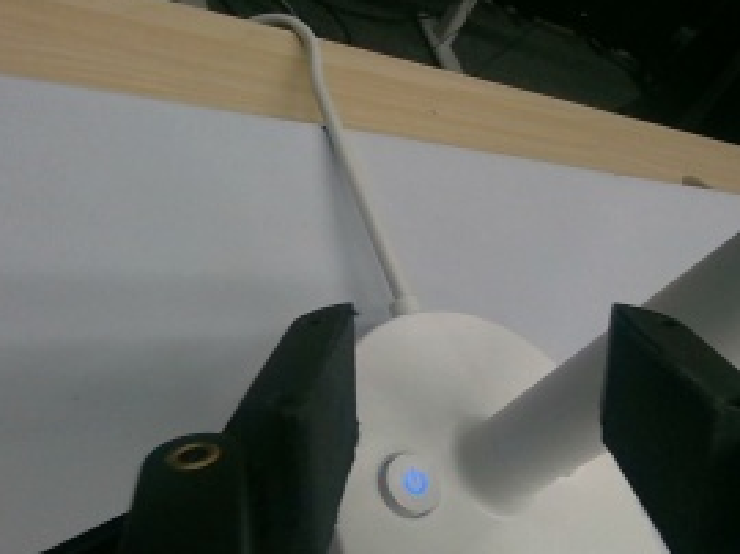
the blue-lit power button - width = 16 mm
the blue-lit power button @ (407,484) to the stem @ (546,429) dist = 36 mm
lens-to-blue-lit power button distance = 143 mm
